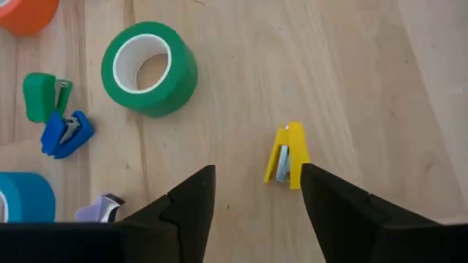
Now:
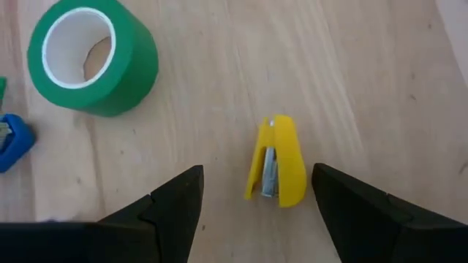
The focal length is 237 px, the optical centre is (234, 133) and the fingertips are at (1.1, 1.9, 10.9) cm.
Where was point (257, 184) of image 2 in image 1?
[274, 172]
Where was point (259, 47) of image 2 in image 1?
[277, 70]
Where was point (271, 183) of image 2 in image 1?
[284, 172]
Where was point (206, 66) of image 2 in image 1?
[235, 81]
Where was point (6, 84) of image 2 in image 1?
[72, 86]
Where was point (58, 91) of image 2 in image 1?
[123, 95]
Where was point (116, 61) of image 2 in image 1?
[170, 76]
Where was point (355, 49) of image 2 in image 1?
[351, 76]
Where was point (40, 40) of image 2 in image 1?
[113, 55]
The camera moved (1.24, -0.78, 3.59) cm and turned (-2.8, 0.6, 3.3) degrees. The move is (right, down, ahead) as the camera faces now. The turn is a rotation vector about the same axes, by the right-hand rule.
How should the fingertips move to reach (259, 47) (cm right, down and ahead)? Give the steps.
Match in image 1: (277, 70)
Lens distortion: small
Corrected for the turn = (277, 70) rotated by (2.8, -0.6, -3.3) degrees = (271, 55)
Disparity in x = 271 - 259 = 12 px
Pixels from centre = 271 - 234 = 37 px
Depth = (focal length * move right - pixels from centre * move ahead) / disparity = (237 * 1.24 - 37 * 3.59) / 12 = (293.88 - 132.83) / 12 = 161.05 / 12 = 13.4 cm
Right of the camera = (x - centre x) * depth / focal length = (259 - 234) * 13.4 / 237 = 1.4 cm
Down from the camera = (y - centre y) * depth / focal length = (47 - 133) * 13.4 / 237 = -4.9 cm
Offset = (right, down, depth) - fingertips = (1.4, -4.9, 13.4) - (1.1, 1.9, 10.9) = (0.3, -6.8, 2.5) cm
Between the fingers? no
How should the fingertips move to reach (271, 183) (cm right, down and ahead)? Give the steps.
Match in image 1: (284, 172)
Lens distortion: small
Corrected for the turn = (284, 172) rotated by (2.8, -0.6, -3.3) degrees = (283, 157)
Disparity in y = 157 - 183 = -26 px
Pixels from centre = 157 - 133 = 24 px
Depth = (focal length * move down - pixels from centre * move ahead) / disparity = (237 * (-0.78) - 24 * 3.59) / (-26) = (-184.86 - 86.16) / (-26) = -271.02 / (-26) = 10.4 cm
Right of the camera = (x - centre x) * depth / focal length = (271 - 234) * 10.4 / 237 = 1.6 cm
Down from the camera = (y - centre y) * depth / focal length = (183 - 133) * 10.4 / 237 = 2.2 cm
Offset = (right, down, depth) - fingertips = (1.6, 2.2, 10.4) - (1.1, 1.9, 10.9) = (0.5, 0.3, -0.5) cm
Between the fingers? yes
